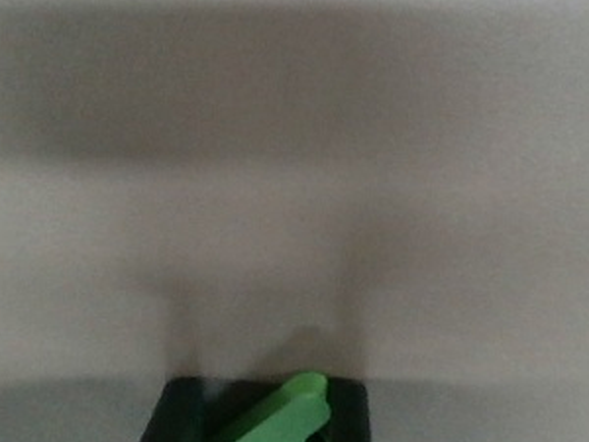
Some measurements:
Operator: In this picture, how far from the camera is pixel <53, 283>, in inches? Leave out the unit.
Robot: 6.0
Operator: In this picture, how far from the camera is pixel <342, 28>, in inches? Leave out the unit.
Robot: 5.3
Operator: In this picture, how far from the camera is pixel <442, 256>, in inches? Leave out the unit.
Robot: 5.9
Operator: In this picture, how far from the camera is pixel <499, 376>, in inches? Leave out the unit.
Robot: 6.2
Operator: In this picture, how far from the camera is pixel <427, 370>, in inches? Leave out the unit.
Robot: 6.2
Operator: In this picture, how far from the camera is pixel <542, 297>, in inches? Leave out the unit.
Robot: 6.0
